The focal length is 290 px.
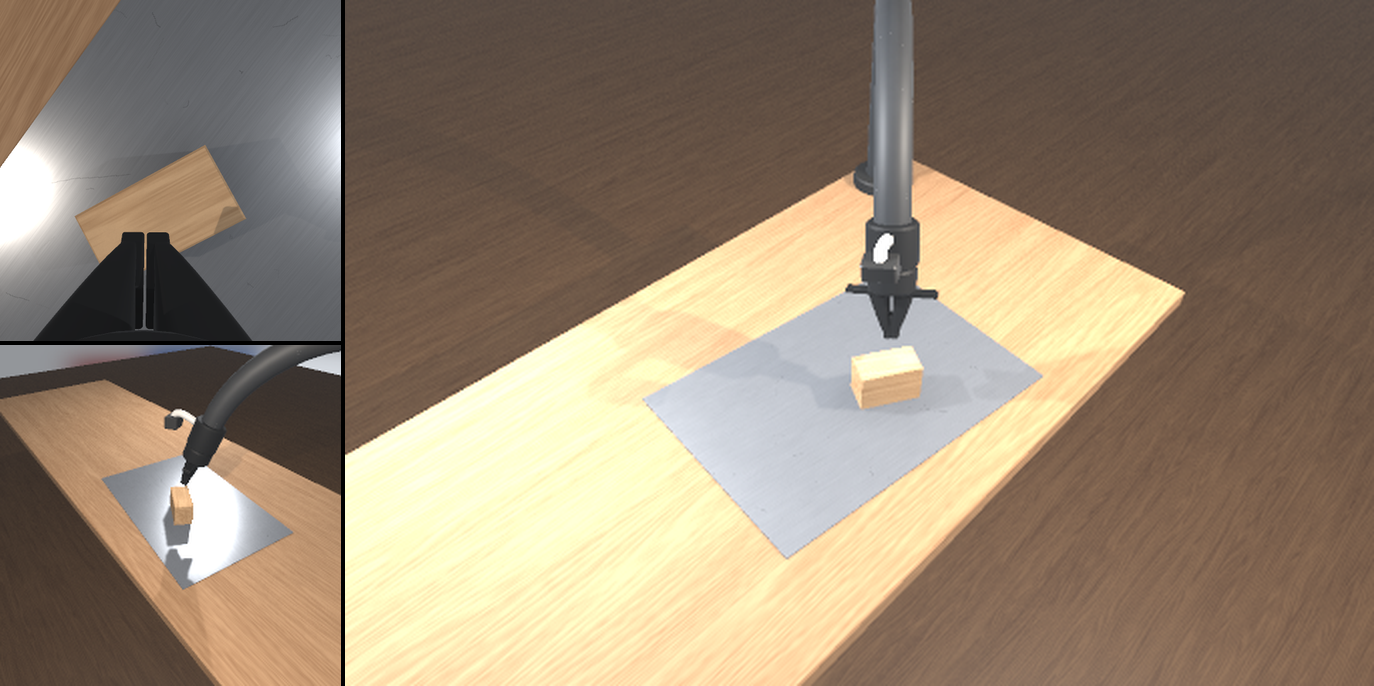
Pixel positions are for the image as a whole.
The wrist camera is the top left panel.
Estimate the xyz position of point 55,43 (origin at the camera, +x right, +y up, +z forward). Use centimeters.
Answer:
(-8.6, 9.6, 21.6)

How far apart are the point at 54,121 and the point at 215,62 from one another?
0.409 ft

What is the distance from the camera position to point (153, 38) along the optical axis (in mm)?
212

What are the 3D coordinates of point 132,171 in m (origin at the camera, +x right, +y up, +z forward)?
(-0.028, -0.001, 0.214)

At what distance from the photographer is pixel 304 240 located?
0.21 m

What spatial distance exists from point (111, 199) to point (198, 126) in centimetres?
8.8

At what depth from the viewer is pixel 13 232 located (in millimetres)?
217

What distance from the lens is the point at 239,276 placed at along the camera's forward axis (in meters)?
0.21

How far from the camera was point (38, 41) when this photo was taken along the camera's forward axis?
21.6cm

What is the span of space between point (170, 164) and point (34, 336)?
176 mm

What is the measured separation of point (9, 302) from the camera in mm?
218

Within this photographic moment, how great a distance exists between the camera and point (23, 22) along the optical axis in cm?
21.7

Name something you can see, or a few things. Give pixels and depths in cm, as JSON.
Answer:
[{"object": "block", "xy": [166, 206], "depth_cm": 15.7}]

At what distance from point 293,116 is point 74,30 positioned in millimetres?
169

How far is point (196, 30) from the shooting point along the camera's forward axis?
0.21m
